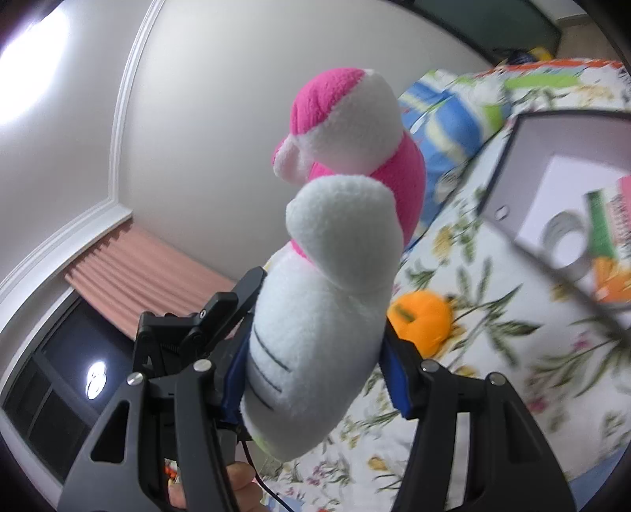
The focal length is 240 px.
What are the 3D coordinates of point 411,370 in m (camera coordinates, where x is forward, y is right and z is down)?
(0.073, 0.033, 0.039)

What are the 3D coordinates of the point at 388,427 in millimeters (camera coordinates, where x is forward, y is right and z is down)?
(396, 148, 357)

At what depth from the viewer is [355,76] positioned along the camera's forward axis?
0.065m

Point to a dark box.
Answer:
(524, 158)

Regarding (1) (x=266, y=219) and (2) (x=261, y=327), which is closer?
(2) (x=261, y=327)

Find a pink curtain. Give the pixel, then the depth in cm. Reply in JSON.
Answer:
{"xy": [149, 271], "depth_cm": 150.7}

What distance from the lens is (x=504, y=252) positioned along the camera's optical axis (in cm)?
33.5

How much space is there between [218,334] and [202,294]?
168.1cm

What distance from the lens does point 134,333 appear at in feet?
3.706

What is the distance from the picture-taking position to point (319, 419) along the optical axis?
3.07 inches

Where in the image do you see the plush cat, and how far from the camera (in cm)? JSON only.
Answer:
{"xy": [327, 299], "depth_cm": 8.6}

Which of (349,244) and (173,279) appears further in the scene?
(173,279)

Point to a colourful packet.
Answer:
[611, 245]

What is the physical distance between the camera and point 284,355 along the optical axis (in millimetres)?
79

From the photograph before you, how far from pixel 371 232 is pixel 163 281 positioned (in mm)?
1832

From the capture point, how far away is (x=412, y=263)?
2.217 feet

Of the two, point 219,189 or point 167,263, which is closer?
point 219,189

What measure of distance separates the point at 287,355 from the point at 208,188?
1627 millimetres

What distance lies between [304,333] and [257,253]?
164.9 cm

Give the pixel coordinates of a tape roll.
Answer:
[564, 241]

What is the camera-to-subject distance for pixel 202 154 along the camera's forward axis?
1335mm

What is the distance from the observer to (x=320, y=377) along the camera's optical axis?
0.255 ft
